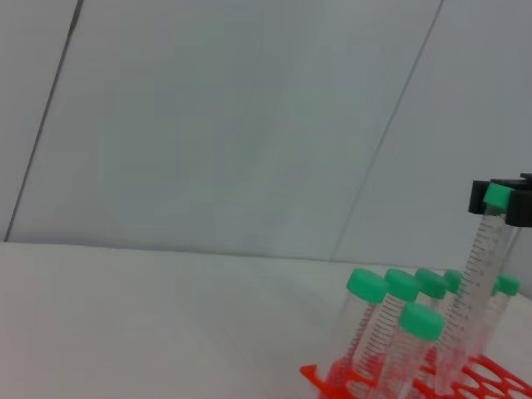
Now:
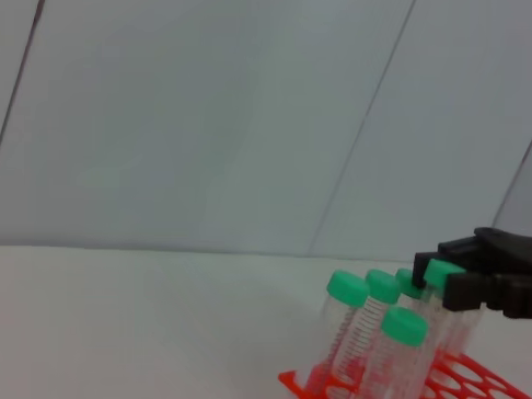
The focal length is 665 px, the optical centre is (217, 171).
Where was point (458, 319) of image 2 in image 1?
[478, 317]
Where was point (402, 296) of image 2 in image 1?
[420, 294]
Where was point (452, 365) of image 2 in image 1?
[472, 365]
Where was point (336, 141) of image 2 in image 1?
[360, 146]
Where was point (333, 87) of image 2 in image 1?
[357, 92]
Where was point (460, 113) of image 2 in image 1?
[485, 119]
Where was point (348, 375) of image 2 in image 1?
[368, 370]
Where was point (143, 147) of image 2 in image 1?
[172, 150]
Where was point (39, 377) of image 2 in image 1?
[73, 366]
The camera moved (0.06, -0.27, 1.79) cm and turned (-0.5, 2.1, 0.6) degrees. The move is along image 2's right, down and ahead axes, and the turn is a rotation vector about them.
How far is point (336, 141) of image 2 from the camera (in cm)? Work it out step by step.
Same point in image 1: (360, 146)
Lens distortion: small
With the camera's turn undone = (360, 146) rotated by (0.5, -2.1, -0.6) degrees = (334, 139)
Shift in x = 334 - 336 = -2 px, too small to triangulate
Depth ≈ 72.6 cm
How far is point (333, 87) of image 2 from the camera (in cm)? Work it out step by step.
Same point in image 1: (357, 92)
Lens distortion: small
With the camera's turn undone = (357, 92) rotated by (0.5, -2.1, -0.6) degrees = (331, 85)
Shift in x = 331 - 333 = -2 px, too small to triangulate
Depth ≈ 68.9 cm
